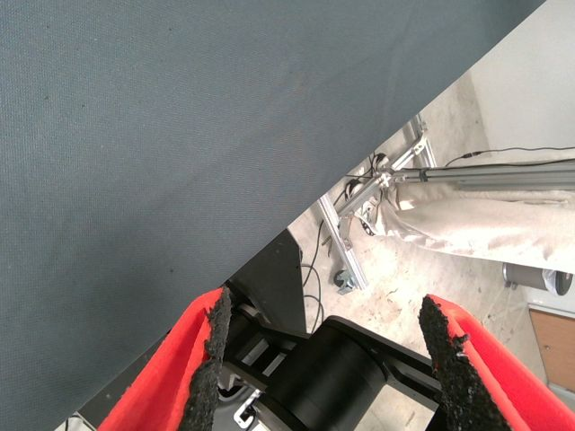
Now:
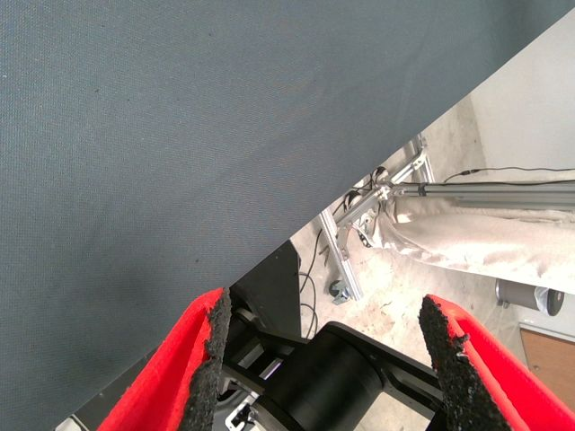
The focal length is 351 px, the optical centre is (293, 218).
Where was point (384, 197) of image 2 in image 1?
[385, 184]
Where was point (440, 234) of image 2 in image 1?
[443, 220]
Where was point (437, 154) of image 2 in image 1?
[438, 138]
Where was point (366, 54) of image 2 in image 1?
[346, 40]
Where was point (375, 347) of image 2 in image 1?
[377, 340]
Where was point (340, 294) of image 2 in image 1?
[345, 283]
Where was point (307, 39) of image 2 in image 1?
[280, 28]
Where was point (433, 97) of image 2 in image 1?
[422, 82]
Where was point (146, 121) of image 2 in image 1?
[105, 127]
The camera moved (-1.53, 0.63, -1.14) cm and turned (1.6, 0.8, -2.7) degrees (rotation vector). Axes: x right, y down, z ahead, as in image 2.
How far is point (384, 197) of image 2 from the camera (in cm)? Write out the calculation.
Same point in image 1: (385, 184)
Lens distortion: small
With the camera's turn undone = (385, 184) rotated by (-1.6, -0.8, 2.7) degrees = (381, 198)
Disparity in x = 381 - 384 = -3 px, too small to triangulate
Depth by eye ≈ 151.8 cm
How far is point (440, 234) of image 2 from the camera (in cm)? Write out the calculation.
Same point in image 1: (443, 220)
Lens distortion: small
With the camera's turn undone = (443, 220) rotated by (-1.6, -0.8, 2.7) degrees = (437, 237)
Disparity in x = 437 - 440 = -3 px, too small to triangulate
Depth by eye ≈ 134.2 cm
